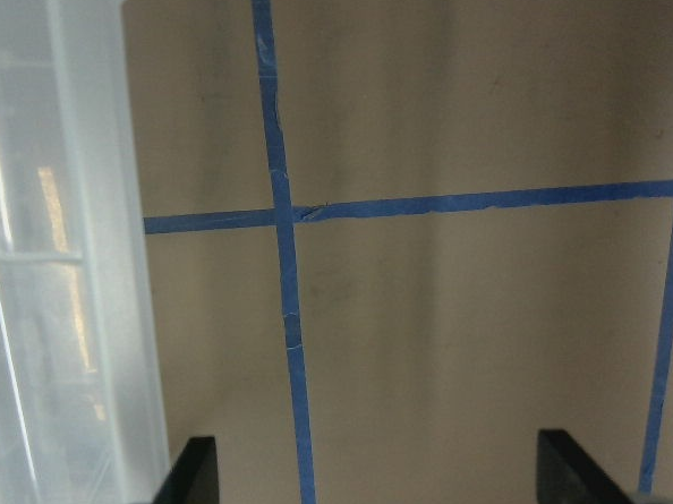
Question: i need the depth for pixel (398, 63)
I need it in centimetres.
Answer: Estimated at 28.2 centimetres.

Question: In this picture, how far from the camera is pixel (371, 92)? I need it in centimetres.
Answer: About 28.6 centimetres from the camera.

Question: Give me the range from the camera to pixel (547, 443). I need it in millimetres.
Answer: 138 millimetres or so.

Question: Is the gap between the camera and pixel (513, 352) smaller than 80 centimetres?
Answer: yes

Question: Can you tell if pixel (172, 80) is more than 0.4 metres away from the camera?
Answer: no

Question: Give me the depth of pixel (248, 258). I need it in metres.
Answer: Looks like 0.310 metres.

